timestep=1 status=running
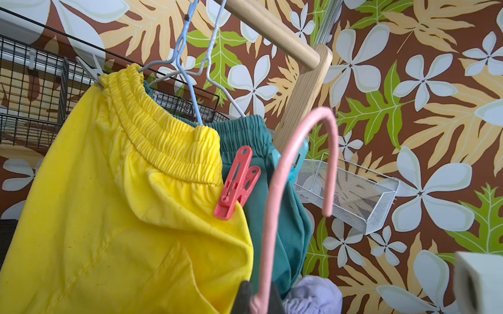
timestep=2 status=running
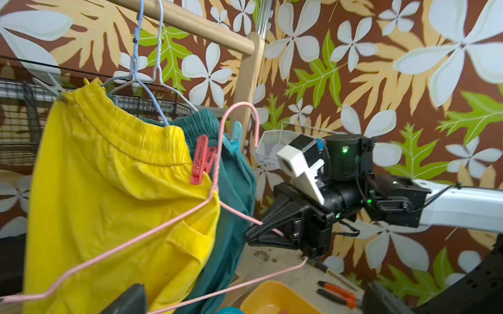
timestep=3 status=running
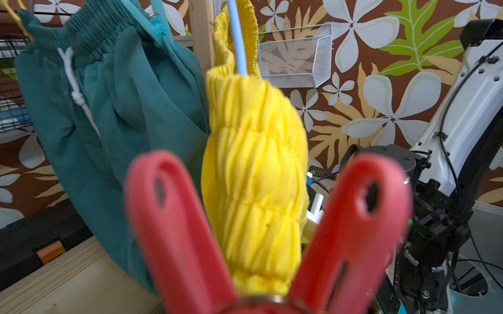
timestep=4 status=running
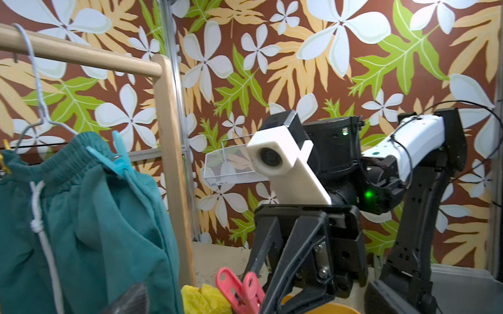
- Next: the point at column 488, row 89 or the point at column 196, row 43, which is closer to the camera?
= point at column 488, row 89
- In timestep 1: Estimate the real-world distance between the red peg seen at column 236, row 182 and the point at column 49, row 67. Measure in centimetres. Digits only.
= 46.1
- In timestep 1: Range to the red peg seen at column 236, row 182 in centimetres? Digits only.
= 16.6
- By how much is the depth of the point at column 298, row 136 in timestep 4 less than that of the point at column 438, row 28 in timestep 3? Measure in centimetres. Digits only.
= 35.0
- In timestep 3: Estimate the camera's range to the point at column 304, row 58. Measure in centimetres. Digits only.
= 73.4
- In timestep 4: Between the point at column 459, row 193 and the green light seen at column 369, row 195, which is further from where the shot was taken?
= point at column 459, row 193
